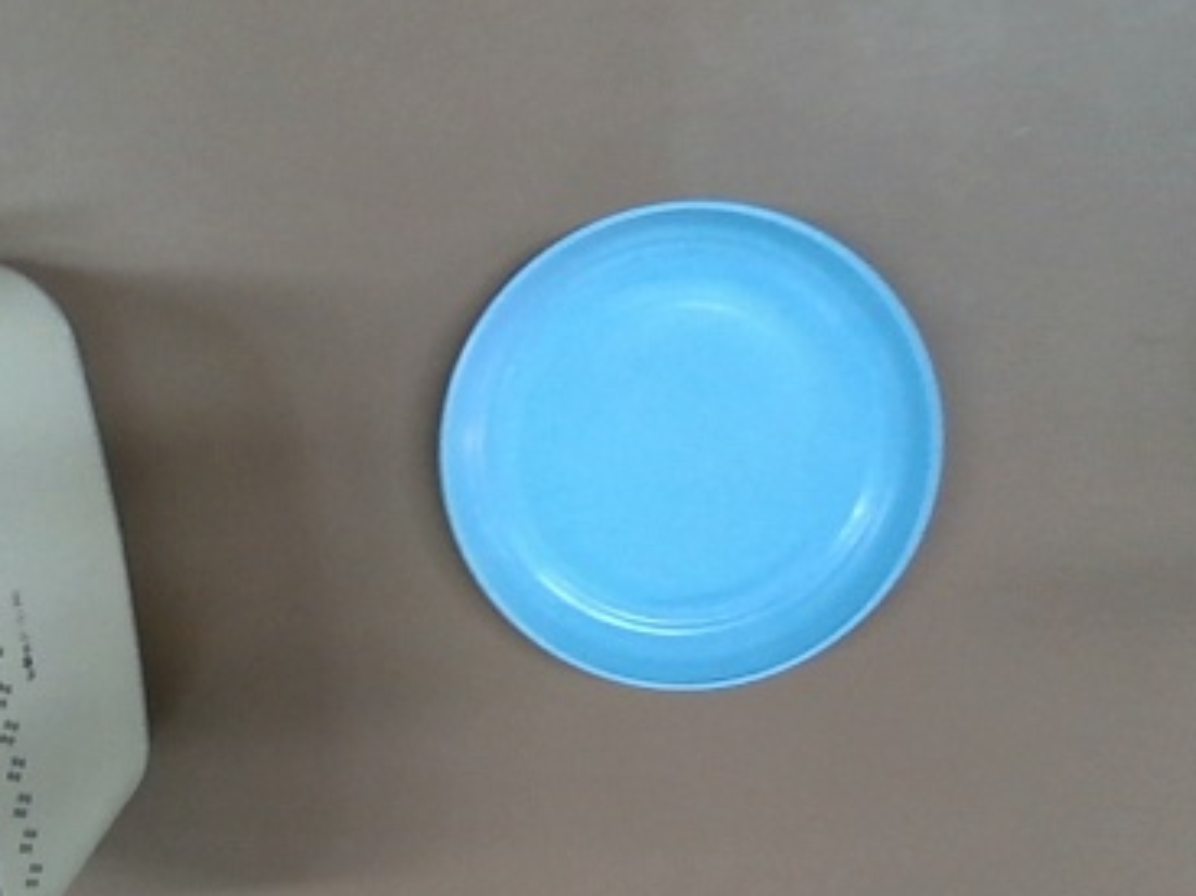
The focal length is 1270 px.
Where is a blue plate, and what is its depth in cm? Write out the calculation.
Pixel: (695, 431)
Edges: (441, 446), (940, 446)
Apparent size = 940 − 441 = 499 px
Physical size ≈ 20.1 cm
Depth = focal length × physical size ÷ apparent size = 1270 × 20.1 ÷ 499 = 51.2 cm
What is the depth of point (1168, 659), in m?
0.55
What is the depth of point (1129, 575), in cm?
54.1
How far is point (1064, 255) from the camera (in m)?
0.51
